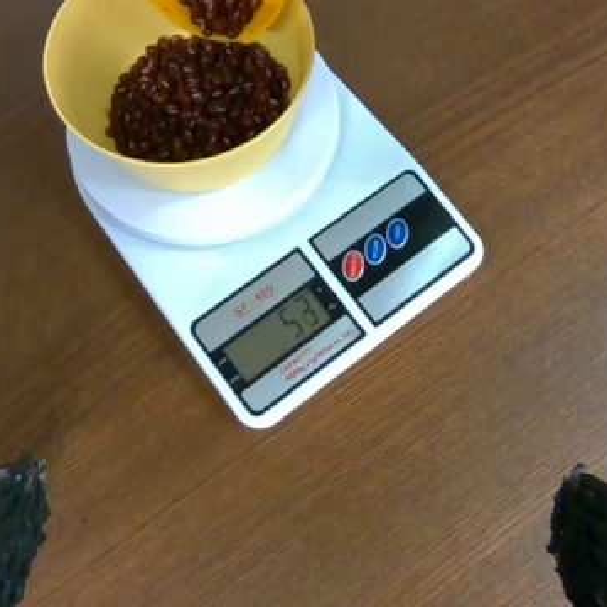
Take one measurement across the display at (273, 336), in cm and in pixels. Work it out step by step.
True size ≈ 5.1 cm
Edges: (235, 365), (319, 303)
Apparent size = √((319 - 235)² + (365 - 303)²) = 104 px
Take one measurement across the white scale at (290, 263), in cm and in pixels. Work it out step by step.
True size ≈ 15.1 cm
Edges: (151, 294), (379, 123)
Apparent size = √((379 - 151)² + (294 - 123)²) = 285 px
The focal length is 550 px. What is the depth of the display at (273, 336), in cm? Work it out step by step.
Depth = focal length · true size / apparent size = 550 · 5.1 / 104 = 27.0 cm
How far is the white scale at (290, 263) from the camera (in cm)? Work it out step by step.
Depth = focal length · true size / apparent size = 550 · 15.1 / 285 = 29.1 cm
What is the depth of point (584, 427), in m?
0.271
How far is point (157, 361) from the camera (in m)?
0.286
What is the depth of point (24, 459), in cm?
27.4
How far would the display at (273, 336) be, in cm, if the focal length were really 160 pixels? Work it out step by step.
Depth = focal length · true size / apparent size = 160 · 5.1 / 104 = 7.8 cm
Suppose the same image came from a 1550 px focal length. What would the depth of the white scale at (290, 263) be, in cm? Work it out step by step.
Depth = focal length · true size / apparent size = 1550 · 15.1 / 285 = 82.1 cm
